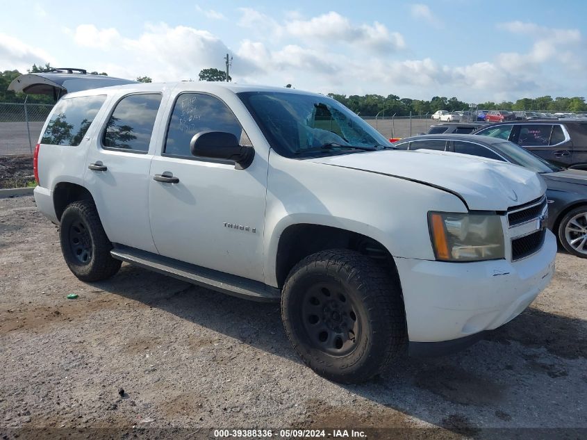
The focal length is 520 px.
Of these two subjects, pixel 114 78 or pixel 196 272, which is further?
pixel 114 78

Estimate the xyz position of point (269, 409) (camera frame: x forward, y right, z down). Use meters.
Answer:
(3.08, -0.14, 1.12)

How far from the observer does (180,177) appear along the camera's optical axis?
159 inches

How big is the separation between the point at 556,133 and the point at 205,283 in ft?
24.6

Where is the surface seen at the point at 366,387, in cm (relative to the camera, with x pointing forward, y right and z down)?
(335, 47, 108)

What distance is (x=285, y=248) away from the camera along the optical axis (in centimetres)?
357

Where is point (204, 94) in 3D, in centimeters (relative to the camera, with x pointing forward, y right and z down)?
(412, -70, -99)

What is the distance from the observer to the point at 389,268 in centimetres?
339

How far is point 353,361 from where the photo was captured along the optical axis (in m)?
3.21

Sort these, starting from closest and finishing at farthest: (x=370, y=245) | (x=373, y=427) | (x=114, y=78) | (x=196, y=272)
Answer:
1. (x=373, y=427)
2. (x=370, y=245)
3. (x=196, y=272)
4. (x=114, y=78)

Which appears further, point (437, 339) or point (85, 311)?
point (85, 311)

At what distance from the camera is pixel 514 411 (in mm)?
3068

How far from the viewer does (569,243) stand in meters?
6.51

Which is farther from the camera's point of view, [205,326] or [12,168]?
[12,168]

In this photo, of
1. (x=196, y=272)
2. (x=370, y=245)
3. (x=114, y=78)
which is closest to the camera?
(x=370, y=245)

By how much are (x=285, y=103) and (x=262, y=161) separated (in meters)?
0.75

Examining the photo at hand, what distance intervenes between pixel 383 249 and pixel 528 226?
950mm

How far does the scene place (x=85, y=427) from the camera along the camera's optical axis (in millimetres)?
2912

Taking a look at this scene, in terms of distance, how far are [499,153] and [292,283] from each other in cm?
486

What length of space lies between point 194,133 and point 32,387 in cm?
211

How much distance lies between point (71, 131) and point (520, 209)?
13.8ft

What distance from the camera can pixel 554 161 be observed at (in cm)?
887

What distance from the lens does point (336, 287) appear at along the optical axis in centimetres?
325
